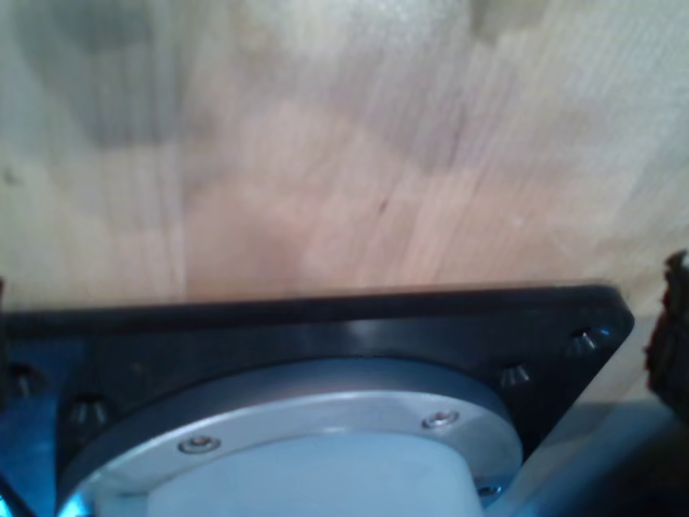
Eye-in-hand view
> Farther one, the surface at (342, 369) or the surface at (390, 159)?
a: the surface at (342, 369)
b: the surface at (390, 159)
a
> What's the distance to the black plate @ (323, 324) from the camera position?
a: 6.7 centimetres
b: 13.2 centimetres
b
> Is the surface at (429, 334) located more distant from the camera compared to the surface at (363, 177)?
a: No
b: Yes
b
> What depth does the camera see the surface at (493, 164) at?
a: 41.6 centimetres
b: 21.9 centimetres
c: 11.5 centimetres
c
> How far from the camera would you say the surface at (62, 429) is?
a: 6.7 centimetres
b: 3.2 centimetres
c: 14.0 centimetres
c
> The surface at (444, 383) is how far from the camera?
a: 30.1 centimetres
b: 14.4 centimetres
b
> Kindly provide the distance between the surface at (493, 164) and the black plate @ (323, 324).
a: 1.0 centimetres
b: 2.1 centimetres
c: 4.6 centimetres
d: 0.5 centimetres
c
